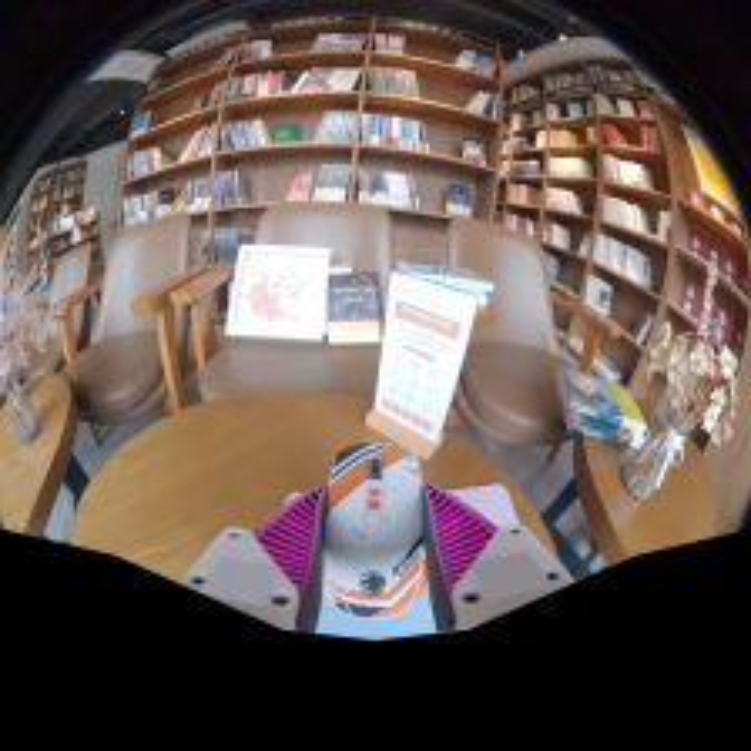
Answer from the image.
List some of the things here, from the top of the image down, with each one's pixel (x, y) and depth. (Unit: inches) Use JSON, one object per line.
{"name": "brown leather chair", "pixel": [357, 236], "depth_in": 33.2}
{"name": "white framed picture", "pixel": [276, 290], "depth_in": 31.2}
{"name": "dark blue book", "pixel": [353, 303], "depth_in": 32.1}
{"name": "white menu sign", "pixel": [427, 330], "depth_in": 12.3}
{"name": "brown leather chair", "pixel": [507, 390], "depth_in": 27.3}
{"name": "wooden sign stand", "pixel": [377, 420], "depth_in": 15.9}

